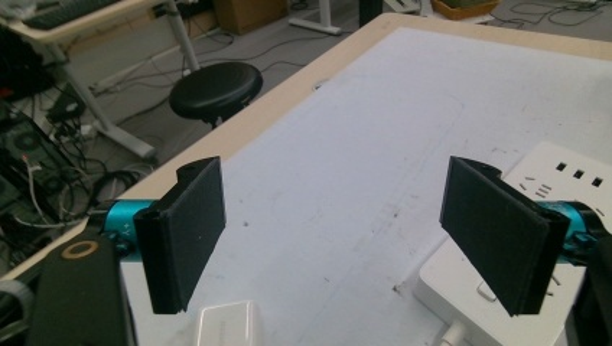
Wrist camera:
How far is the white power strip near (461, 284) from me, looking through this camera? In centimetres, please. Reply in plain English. As far as I can tell, the white power strip near (461, 284) is 22.4 cm from the camera.
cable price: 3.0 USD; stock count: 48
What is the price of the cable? 3.0 USD
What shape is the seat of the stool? The seat of the stool is round.
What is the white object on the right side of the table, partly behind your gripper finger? It is a power strip.
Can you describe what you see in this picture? My open gripper is over a white-topped table with a white power strip on the right and a small white object near the bottom, while a black stool, another desk and tangled cables are visible on the floor beyond.
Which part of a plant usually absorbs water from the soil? The roots
